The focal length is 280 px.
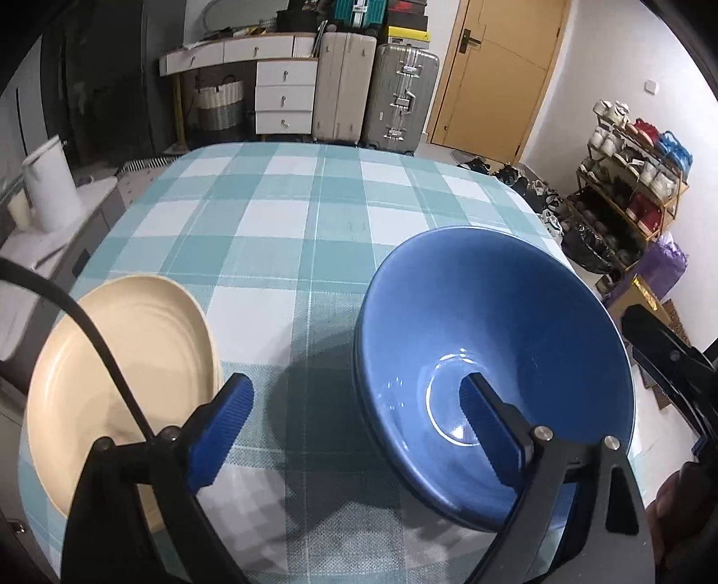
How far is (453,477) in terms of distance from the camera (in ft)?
0.391

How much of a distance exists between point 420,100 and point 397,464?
1687 mm

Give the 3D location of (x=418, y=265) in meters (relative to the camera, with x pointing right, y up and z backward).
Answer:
(0.034, 0.018, -0.146)

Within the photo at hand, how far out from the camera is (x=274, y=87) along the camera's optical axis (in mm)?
1158

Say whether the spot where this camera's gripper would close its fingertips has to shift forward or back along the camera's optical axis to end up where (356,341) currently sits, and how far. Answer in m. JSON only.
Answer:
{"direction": "back", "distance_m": 0.027}

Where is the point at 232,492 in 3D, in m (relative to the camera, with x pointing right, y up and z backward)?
(-0.078, -0.122, -0.129)

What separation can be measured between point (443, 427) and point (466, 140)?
7.752ft

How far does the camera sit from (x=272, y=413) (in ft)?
0.555

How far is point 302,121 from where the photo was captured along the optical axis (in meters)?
1.349

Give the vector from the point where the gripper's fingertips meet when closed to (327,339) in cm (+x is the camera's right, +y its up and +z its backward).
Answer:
(-2.2, 0.3, -8.2)

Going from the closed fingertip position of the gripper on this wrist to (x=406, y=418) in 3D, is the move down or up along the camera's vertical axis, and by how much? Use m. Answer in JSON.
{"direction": "down", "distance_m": 0.031}

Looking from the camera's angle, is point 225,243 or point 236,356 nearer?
point 236,356

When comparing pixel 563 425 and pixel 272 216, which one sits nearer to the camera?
pixel 563 425

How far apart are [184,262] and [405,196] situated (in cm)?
29.9

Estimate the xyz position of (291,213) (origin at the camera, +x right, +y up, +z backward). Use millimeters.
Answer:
(-76, 99, -308)

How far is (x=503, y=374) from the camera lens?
0.172m

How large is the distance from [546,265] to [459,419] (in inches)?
4.63

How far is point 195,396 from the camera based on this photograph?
144 millimetres

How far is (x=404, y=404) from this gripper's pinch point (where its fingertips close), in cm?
3.7

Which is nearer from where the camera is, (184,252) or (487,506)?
(487,506)

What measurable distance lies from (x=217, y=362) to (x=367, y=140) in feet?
5.437

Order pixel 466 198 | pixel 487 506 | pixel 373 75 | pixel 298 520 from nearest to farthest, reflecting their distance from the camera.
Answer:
pixel 487 506 < pixel 298 520 < pixel 466 198 < pixel 373 75

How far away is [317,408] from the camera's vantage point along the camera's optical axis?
0.177 m

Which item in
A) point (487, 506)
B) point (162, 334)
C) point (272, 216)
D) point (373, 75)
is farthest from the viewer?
point (373, 75)

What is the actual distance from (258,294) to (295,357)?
2.75 inches

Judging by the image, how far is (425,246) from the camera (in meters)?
0.146

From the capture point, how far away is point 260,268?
24.8 cm
